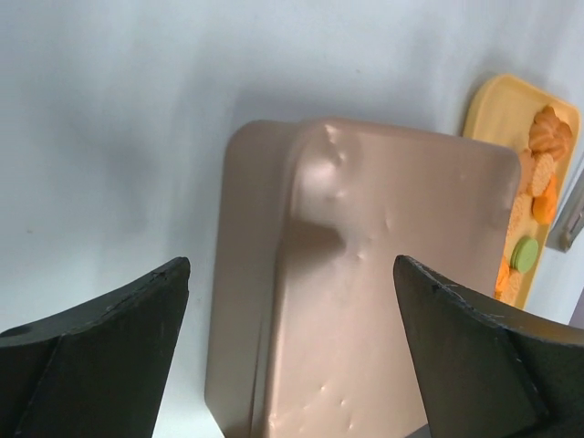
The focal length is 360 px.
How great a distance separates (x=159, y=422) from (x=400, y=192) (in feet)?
0.587

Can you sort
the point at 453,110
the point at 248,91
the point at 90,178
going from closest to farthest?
1. the point at 90,178
2. the point at 248,91
3. the point at 453,110

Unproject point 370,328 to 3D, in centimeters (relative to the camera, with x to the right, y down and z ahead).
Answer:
(3.7, 5.3, 17.5)

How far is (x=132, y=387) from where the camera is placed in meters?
0.096

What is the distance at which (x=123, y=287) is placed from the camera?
0.107 metres

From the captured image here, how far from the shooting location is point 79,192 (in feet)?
0.475

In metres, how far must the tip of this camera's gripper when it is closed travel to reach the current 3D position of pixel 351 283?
0.031

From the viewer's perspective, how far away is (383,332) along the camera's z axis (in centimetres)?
18.2

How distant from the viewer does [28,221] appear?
0.449 feet

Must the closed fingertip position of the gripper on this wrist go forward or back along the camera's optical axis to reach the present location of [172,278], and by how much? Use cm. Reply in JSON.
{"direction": "back", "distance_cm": 2.2}

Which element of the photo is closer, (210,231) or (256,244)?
(256,244)

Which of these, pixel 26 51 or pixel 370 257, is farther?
pixel 370 257

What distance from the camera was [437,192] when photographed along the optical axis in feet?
0.595

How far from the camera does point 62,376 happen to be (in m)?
0.068

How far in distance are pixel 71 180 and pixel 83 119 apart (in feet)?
0.081

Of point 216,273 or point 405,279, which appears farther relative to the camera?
point 216,273

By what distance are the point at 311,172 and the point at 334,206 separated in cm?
1.8

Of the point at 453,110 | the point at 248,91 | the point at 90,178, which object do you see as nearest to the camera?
the point at 90,178

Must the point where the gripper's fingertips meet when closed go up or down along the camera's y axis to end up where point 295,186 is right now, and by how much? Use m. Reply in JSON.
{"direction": "up", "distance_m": 0.031}

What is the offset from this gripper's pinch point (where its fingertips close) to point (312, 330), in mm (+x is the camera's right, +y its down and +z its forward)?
(9, 29, 3)

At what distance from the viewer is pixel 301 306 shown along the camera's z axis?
146 millimetres

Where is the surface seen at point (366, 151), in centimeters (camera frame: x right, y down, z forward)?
(2.9, -2.9, 14.7)

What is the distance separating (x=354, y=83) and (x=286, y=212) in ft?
0.391

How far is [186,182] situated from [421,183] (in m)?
0.113

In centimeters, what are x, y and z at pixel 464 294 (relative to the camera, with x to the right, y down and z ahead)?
(4.8, 2.0, 10.0)

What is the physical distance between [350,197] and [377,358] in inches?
3.55

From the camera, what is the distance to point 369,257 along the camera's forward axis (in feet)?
0.535
